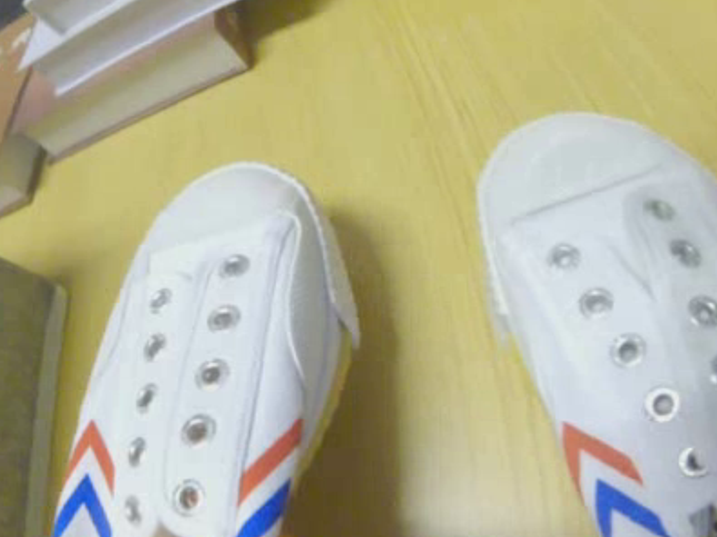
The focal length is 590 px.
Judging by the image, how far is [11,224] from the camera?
0.358m

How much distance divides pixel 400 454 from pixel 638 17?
26.8cm

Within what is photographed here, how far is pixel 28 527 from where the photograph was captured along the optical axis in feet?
0.741

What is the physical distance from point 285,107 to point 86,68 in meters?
0.136

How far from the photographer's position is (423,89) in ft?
0.936

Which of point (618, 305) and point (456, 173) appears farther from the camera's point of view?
point (456, 173)

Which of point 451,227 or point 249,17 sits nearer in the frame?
point 451,227

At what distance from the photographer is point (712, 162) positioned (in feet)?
0.700

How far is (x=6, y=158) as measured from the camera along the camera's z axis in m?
0.348

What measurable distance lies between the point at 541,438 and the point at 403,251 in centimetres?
10.2

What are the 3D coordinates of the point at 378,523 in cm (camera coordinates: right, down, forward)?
(1.0, 10.3, 19.5)

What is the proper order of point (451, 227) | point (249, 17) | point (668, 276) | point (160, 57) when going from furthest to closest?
point (249, 17) > point (160, 57) > point (451, 227) > point (668, 276)

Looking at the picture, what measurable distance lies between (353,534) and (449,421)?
0.058 metres

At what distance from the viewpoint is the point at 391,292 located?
0.239 metres

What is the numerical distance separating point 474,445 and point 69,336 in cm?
21.7

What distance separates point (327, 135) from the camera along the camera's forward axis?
29.3 centimetres

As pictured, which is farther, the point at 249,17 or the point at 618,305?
the point at 249,17

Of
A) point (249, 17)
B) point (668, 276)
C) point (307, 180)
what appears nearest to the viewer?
point (668, 276)

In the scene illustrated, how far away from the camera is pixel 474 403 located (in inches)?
8.10

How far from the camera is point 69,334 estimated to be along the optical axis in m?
0.289

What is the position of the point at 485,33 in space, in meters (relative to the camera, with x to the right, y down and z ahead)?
(0.072, -0.142, 0.290)

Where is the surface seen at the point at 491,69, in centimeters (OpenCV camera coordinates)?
(6.9, -11.2, 27.7)

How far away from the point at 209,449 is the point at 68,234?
0.826 ft
